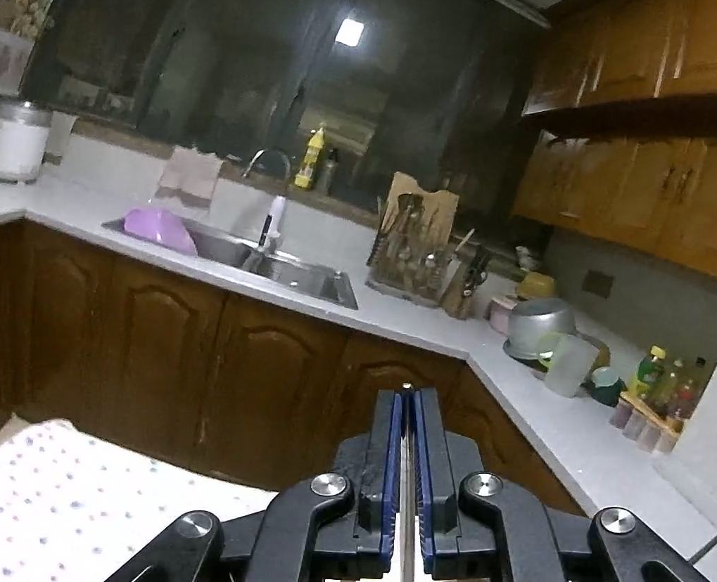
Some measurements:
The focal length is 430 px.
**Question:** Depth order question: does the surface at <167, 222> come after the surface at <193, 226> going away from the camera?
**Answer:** no

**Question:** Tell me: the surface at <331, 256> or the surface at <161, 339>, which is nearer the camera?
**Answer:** the surface at <161, 339>

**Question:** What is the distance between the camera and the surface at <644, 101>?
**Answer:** 95 centimetres

